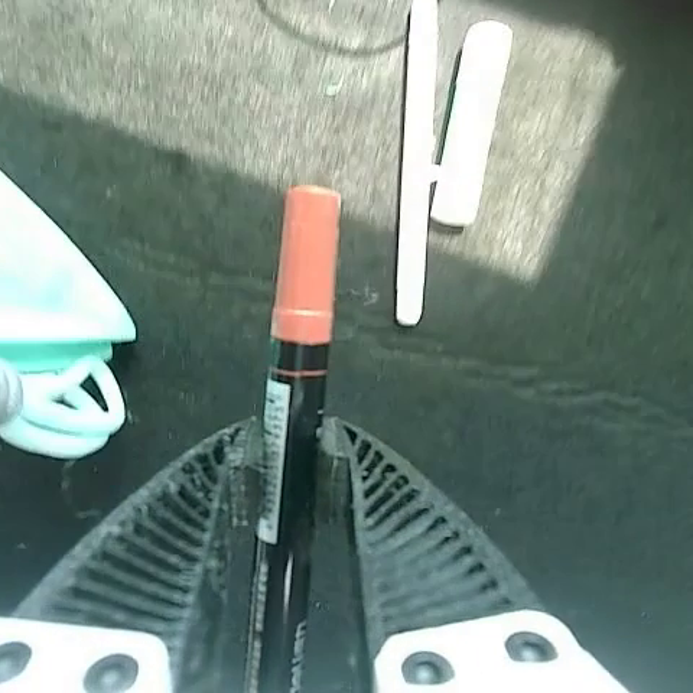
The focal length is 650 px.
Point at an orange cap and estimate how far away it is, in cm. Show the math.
Pixel: (306, 273)
Endpoints: (300, 343), (316, 186)
Size in pixels = √((316 - 300)² + (343 - 186)²) = 158 px
Physical size ≈ 3.3 cm
Depth = focal length × physical size / size in pixels = 650 × 3.3 / 158 = 13.6 cm
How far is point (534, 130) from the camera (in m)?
0.313
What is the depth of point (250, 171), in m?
0.300
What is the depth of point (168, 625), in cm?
8.2
